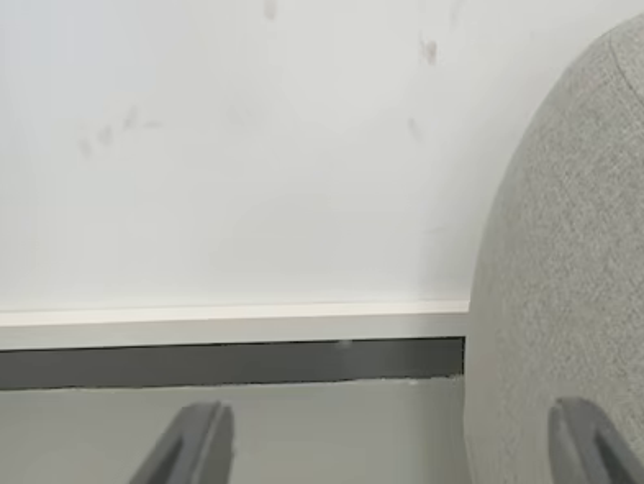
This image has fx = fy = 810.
Input: What's the range from the camera to the surface at (510,112)?
(1) 0.497 m (2) 0.111 m (3) 0.235 m
Output: 1
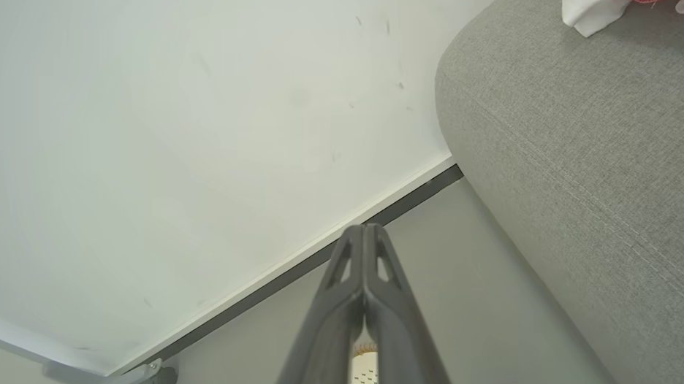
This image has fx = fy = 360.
Input: What's the range from the camera to the surface at (156,204)?
(1) 0.367 m (2) 0.737 m (3) 1.482 m
Output: 2
